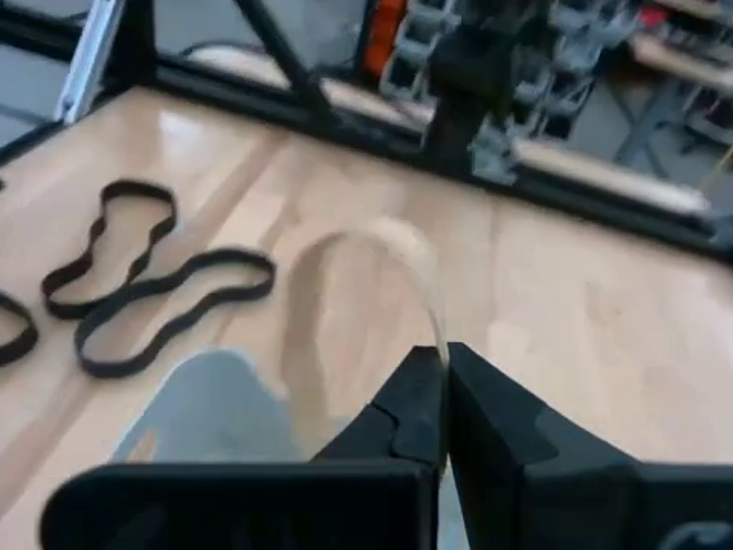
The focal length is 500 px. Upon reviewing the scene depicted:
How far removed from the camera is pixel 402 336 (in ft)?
1.198

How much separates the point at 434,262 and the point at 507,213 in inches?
5.48

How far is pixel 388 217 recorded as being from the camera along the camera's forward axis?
1.547 ft

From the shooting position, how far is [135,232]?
386 mm

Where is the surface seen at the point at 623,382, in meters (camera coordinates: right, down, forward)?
(0.203, 0.085, 0.379)

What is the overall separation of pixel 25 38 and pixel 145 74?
0.454ft

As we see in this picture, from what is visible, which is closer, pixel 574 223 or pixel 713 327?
pixel 713 327

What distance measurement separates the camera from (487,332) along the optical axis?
38.9 centimetres

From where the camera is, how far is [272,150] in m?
0.517

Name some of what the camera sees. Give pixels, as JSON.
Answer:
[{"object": "pale tan rubber band", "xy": [385, 272]}]

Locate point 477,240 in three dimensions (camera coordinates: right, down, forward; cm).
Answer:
(10.8, -3.3, 47.6)

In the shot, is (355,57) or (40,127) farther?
(355,57)

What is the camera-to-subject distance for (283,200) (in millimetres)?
457

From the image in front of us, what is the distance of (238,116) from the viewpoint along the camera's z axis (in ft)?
1.811

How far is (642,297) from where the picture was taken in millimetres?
467

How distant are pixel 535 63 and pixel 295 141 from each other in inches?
66.81

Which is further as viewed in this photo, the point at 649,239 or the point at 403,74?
the point at 403,74

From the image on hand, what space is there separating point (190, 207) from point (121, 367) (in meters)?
0.172
